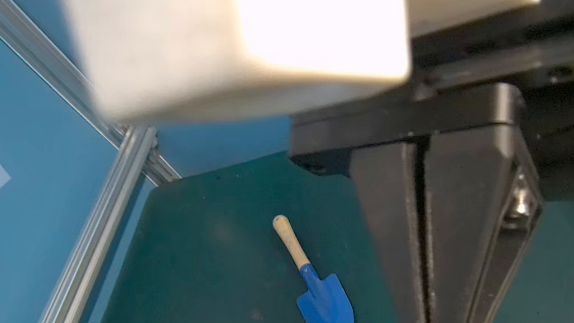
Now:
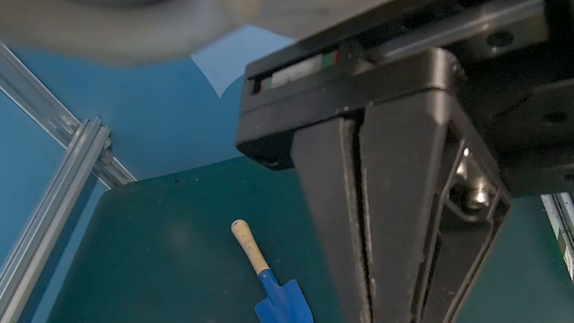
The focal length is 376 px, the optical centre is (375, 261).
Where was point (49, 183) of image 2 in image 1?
[105, 183]
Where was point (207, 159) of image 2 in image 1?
[247, 155]
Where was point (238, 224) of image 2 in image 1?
[279, 220]
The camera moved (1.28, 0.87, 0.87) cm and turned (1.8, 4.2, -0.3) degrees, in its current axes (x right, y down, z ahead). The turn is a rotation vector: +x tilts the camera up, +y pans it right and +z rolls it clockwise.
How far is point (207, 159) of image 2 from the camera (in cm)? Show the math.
Same point in image 1: (247, 155)
Lens distortion: small, but non-square pixels can throw off triangulation
Estimated depth ≈ 68.0 cm
